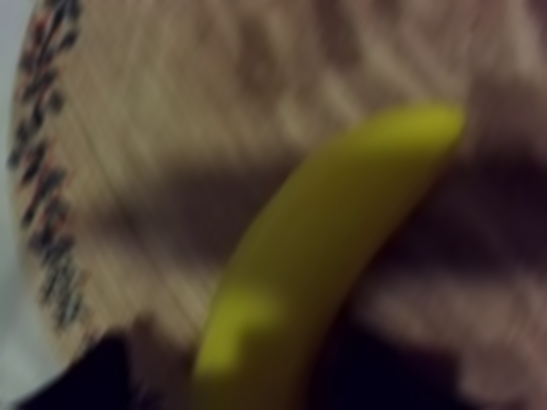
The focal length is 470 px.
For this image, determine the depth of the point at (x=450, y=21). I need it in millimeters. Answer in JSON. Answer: {"value_mm": 127}
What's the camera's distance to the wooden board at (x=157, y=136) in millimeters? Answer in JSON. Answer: {"value_mm": 155}
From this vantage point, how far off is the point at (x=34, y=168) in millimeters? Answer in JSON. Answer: {"value_mm": 172}
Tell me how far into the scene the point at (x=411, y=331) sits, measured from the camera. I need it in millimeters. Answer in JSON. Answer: {"value_mm": 142}
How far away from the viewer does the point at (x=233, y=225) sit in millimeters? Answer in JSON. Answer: {"value_mm": 152}
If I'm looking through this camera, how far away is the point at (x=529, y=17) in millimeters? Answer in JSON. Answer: {"value_mm": 120}
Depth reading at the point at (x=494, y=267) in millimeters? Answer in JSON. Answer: {"value_mm": 133}
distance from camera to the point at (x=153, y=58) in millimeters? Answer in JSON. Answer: {"value_mm": 151}
